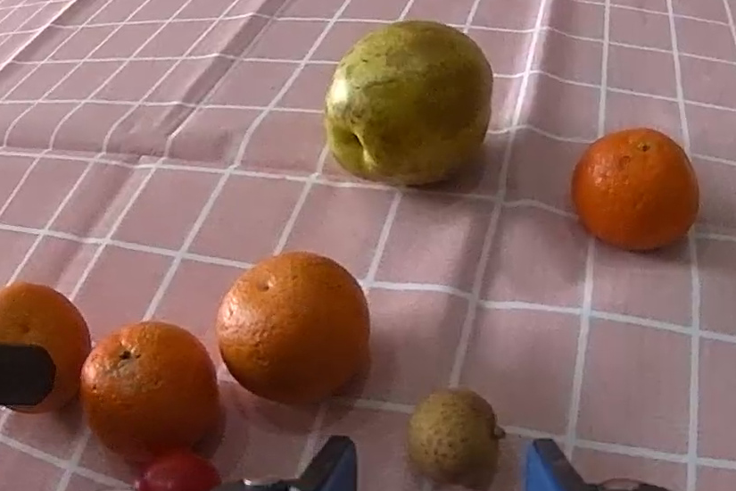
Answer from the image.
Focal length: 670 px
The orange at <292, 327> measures 0.05 meters across.
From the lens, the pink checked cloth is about 0.31 meters away.
